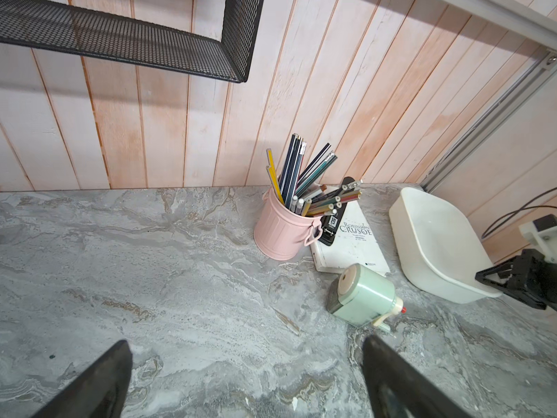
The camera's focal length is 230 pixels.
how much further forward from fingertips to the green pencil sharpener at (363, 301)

Approx. 173 millimetres

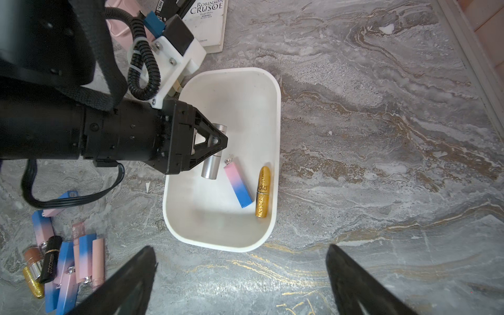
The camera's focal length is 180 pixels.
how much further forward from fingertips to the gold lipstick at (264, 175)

Approx. 180 millimetres

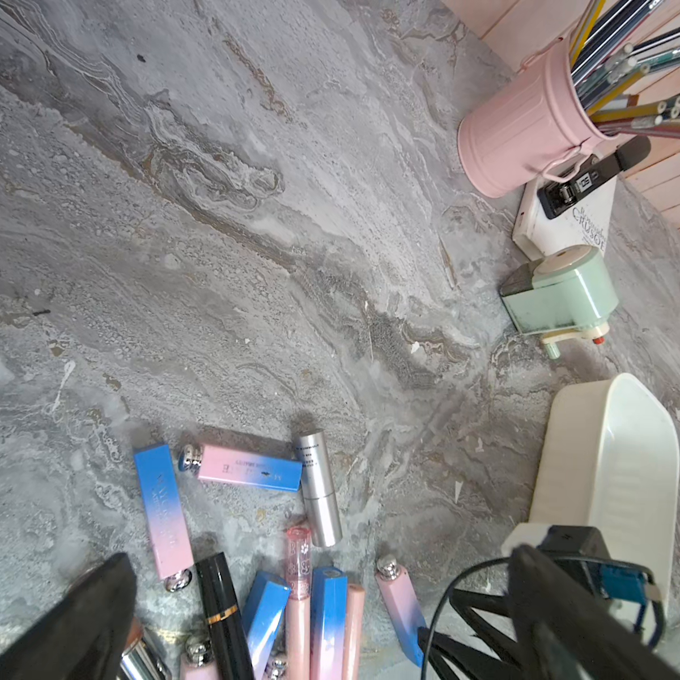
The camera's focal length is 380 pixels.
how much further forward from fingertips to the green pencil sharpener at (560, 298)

Approx. 273 millimetres

